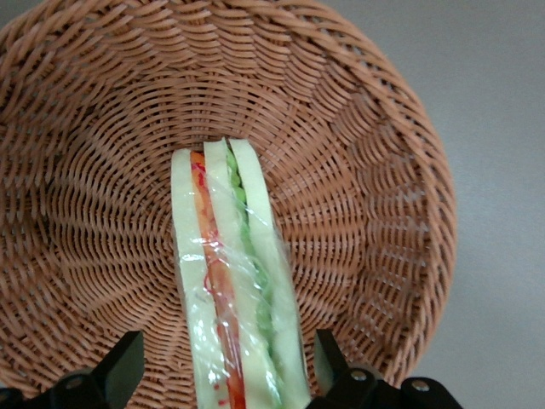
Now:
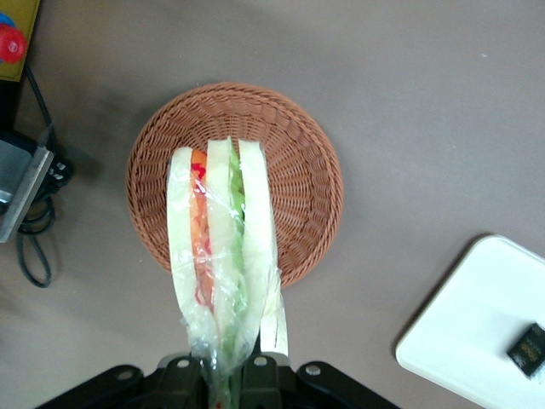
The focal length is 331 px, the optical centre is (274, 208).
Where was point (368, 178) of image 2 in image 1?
[474, 241]
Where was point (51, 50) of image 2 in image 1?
out of view
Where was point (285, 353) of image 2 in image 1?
moved
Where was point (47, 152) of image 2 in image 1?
out of view
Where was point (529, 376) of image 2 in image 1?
out of view
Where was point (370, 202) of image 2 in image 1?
[468, 287]
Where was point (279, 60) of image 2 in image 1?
out of view
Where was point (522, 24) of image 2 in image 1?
out of view
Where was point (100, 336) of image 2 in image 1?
out of view
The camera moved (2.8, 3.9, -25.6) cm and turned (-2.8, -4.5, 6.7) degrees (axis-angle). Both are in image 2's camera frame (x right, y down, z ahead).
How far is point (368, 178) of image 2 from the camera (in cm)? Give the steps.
Same point in image 1: (474, 241)
Lens distortion: small
Corrected for the turn = (474, 241) rotated by (2.8, 4.5, -6.7) degrees = (513, 200)
Parallax in x = 513 − 368 = 145 px
Pixels from centre = 513 − 274 = 239 px
Depth = (focal length × move right − pixels from centre × move ahead) / parallax = (331 × 2.8 − 239 × (-25.6)) / 145 = (926.8 − (-6118.4)) / 145 = 7045.2 / 145 = 48.6 cm
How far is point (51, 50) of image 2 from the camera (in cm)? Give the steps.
Same point in image 1: out of view, so can't triangulate
Depth ≈ 45.5 cm
